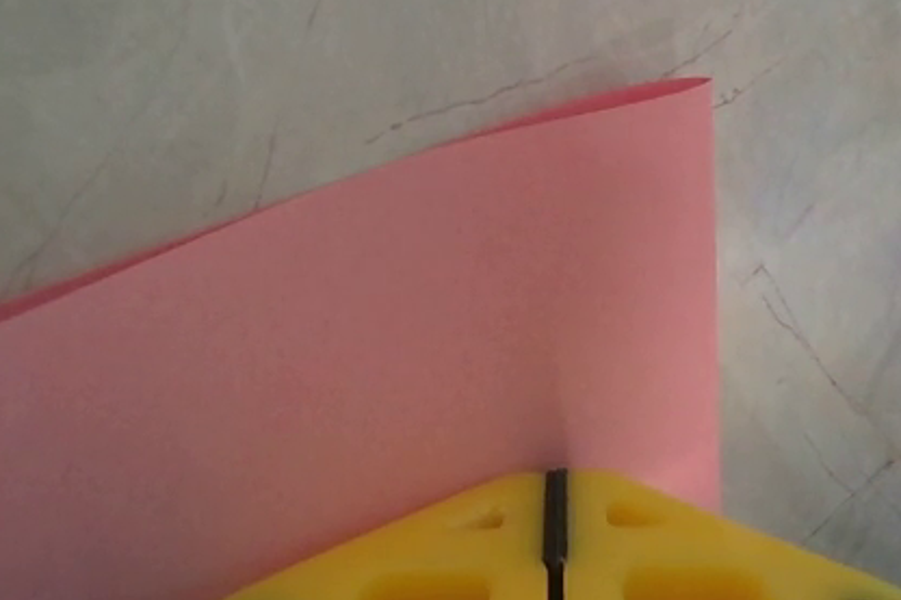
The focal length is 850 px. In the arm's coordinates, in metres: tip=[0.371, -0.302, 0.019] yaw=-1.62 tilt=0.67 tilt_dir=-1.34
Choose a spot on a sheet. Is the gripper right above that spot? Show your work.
Sheet: at (299, 364)
Where the gripper would land: (548, 511)
Error right in the picture ~ -0.027 m
Error up in the picture ~ 0.027 m
Picture right, in the arm's axes = (cos(yaw), sin(yaw)) = (cos(-1.62), sin(-1.62)) = (-0.049, -0.999)
Picture up, in the arm's axes = (-sin(yaw), cos(yaw)) = (0.999, -0.049)
Move = error right * picture right + error up * picture up = -0.027 * (-0.049, -0.999) + 0.027 * (0.999, -0.049) = (0.028, 0.026) m
Target = tip + move = (0.371, -0.302) + (0.028, 0.026) = (0.399, -0.276) m
Distance to move = sqrt(0.028**2 + 0.026**2) = 0.038 m
Lined up (within 0.02 m)? 0.038 >= 0.02, so no
